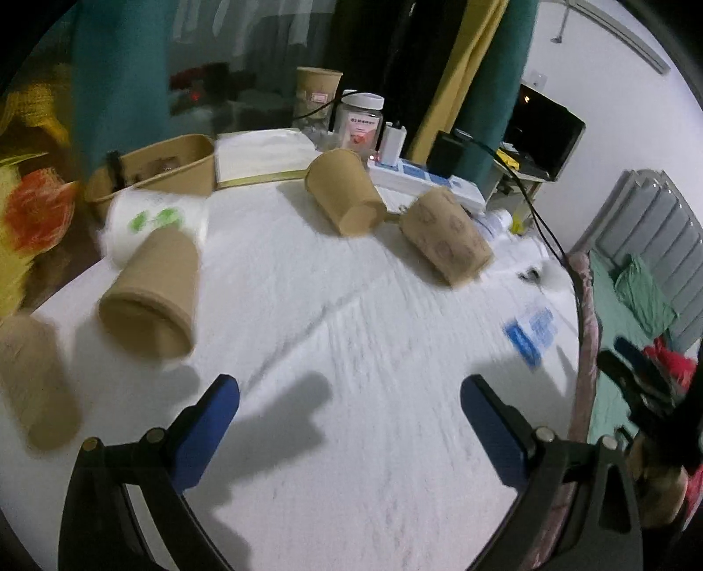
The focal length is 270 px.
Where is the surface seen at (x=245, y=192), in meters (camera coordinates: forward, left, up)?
(0.304, 0.129, 0.135)

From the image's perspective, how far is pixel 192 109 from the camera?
502mm

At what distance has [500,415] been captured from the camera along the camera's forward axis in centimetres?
7.5

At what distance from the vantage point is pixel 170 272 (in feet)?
0.469

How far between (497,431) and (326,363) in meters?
0.138

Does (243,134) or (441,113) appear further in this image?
(441,113)

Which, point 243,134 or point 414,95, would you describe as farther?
point 414,95

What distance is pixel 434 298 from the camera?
257 mm

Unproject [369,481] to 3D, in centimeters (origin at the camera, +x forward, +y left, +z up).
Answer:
(14.8, -1.4, -11.9)

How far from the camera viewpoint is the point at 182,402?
0.152 m

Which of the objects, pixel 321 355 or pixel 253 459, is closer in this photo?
pixel 253 459

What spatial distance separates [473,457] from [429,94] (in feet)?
2.809

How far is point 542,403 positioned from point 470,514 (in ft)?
0.449

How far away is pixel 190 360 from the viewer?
6.76 inches

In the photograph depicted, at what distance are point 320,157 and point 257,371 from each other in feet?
0.746

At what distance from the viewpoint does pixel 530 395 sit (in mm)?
208

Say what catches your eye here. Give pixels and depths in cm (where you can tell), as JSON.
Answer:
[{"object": "plain cup", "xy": [345, 196], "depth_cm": 25.7}, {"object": "white tablecloth", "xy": [361, 351], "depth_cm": 20.7}, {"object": "cracker box", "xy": [31, 210]}, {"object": "patterned cup", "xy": [447, 240], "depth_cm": 23.9}]

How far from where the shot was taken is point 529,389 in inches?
8.36
